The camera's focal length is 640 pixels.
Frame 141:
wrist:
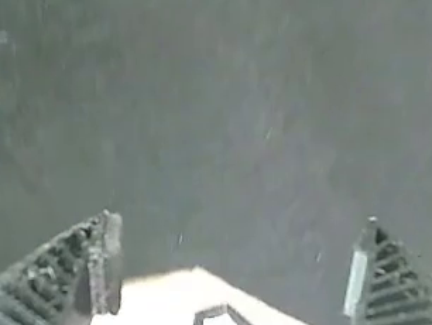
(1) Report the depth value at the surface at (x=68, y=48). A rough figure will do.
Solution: Seen from the camera, the surface at (x=68, y=48) lies at a depth of 21 centimeters.
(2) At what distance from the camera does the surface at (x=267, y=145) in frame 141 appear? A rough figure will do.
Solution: The distance from the camera to the surface at (x=267, y=145) in frame 141 is 23 centimeters.
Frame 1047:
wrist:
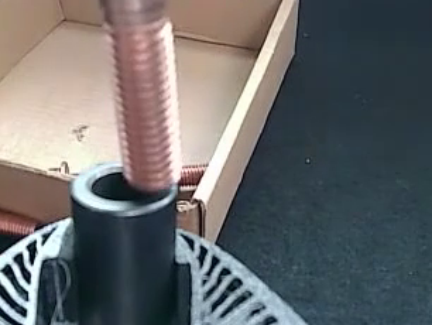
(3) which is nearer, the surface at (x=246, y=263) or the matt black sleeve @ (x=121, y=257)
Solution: In the depth comparison of the surface at (x=246, y=263) and the matt black sleeve @ (x=121, y=257), the closer one is the matt black sleeve @ (x=121, y=257).
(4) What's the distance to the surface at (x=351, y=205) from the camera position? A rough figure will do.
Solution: From the viewpoint of this photo, the surface at (x=351, y=205) is 30 centimeters away.
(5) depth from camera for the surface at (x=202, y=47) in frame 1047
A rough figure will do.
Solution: In camera coordinates, the surface at (x=202, y=47) in frame 1047 has a depth of 40 centimeters.
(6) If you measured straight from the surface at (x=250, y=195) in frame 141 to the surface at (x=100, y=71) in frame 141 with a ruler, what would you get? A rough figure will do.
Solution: The real-world distance between the surface at (x=250, y=195) in frame 141 and the surface at (x=100, y=71) in frame 141 is approximately 7 centimeters.
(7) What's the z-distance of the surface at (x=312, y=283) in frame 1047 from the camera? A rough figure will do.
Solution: The depth of the surface at (x=312, y=283) in frame 1047 is 27 centimeters.
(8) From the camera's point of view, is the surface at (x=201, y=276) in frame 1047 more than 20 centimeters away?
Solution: nope
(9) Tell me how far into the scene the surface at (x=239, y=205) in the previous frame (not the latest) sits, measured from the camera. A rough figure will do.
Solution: The surface at (x=239, y=205) in the previous frame (not the latest) is at a depth of 24 centimeters.
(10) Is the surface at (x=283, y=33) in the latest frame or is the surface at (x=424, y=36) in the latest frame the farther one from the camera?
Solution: Of the surface at (x=283, y=33) in the latest frame and the surface at (x=424, y=36) in the latest frame, the one with the larger depth is the surface at (x=424, y=36) in the latest frame.
